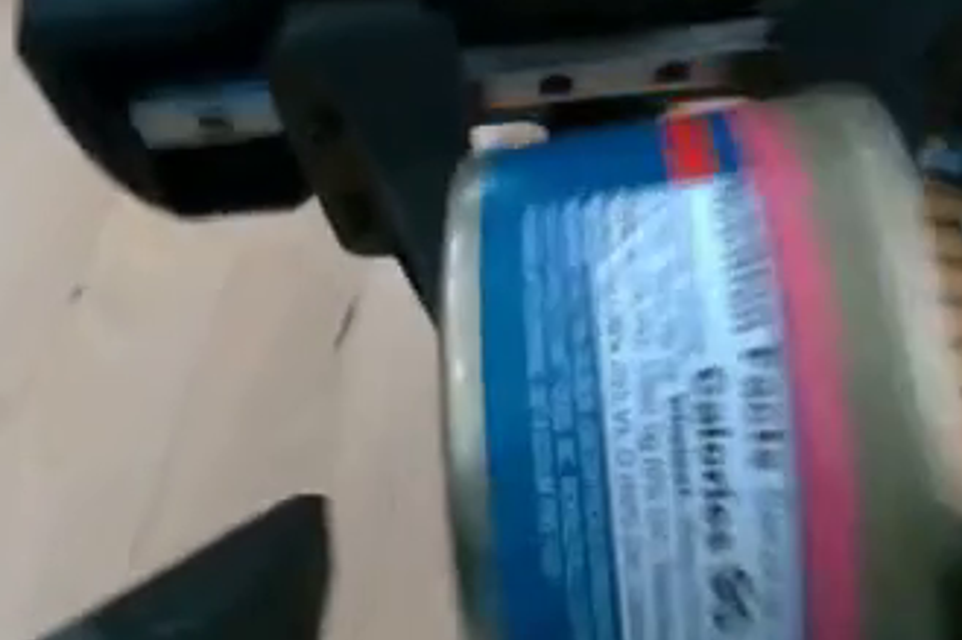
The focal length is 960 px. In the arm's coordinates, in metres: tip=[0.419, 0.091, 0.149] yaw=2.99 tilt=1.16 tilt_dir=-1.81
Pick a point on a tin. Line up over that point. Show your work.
Tin: pixel (694, 425)
Going straight down, the gripper lands at: (594, 558)
Error right in the picture ≈ 0.002 m
Error up in the picture ≈ -0.005 m (as if seen from straight overhead; perspective puts the point's pixel above the landing spot)
Picture right, in the arm's axes = (cos(yaw), sin(yaw)) = (cos(2.99), sin(2.99)) = (-0.989, 0.151)
Picture up, in the arm's axes = (-sin(yaw), cos(yaw)) = (-0.151, -0.989)
Move = error right × picture right + error up × picture up = 0.002 × (-0.989, 0.151) + (-0.005) × (-0.151, -0.989) = (-0.001, 0.005) m
New position = tip + move = (0.419, 0.091) + (-0.001, 0.005) = (0.418, 0.096) m
Length of the move = √((-0.001)² + 0.005²) = 0.005 m
Lined up before moving (within 0.02 m)? 0.005 < 0.02, so yes
